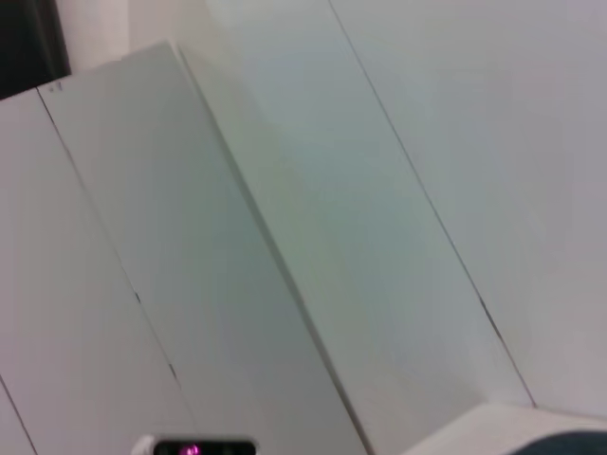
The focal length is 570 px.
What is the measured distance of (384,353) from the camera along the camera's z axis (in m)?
1.095

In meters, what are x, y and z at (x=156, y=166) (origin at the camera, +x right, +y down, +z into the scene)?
(-0.384, -0.160, 1.444)

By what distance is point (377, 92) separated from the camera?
28.80 inches

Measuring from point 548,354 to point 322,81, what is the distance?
1.541 ft

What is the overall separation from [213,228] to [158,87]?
1.233 ft

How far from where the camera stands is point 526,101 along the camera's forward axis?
21.31 inches

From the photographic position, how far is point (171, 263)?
4.752ft

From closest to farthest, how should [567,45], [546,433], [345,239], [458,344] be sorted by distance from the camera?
[567,45] → [546,433] → [458,344] → [345,239]

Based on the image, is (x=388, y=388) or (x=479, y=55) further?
(x=388, y=388)

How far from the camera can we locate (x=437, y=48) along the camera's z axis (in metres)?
0.606

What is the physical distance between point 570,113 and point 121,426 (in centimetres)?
127.2

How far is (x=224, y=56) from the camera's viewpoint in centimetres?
111.7

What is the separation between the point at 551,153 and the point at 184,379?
113.6 cm

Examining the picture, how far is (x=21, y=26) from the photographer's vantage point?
2541 mm

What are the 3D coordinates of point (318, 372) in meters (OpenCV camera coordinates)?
(0.021, 0.368, 1.488)

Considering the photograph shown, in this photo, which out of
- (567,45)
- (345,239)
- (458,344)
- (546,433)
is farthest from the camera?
(345,239)

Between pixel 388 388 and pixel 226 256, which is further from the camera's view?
pixel 226 256

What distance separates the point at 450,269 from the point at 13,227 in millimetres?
1093

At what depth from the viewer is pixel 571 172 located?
1.756 feet

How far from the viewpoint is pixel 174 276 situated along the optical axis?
4.753 ft

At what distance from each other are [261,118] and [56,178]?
61.7 cm

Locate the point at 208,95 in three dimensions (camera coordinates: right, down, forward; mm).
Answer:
(-230, -305, 1301)
